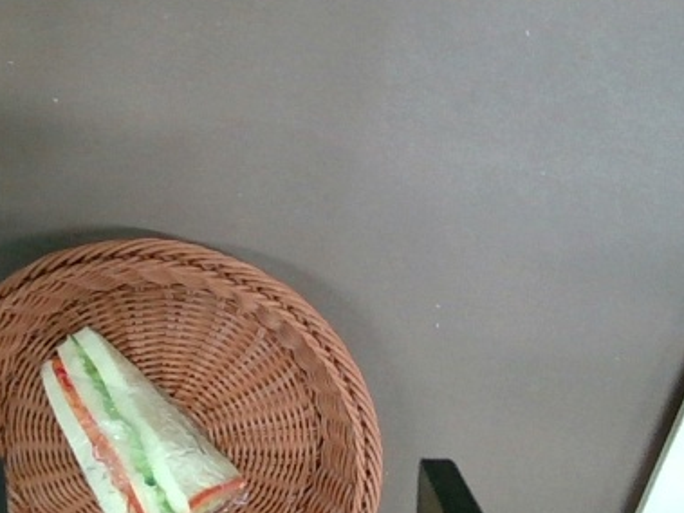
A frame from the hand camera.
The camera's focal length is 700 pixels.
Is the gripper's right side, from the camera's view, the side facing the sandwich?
no
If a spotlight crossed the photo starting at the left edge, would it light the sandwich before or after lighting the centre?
before
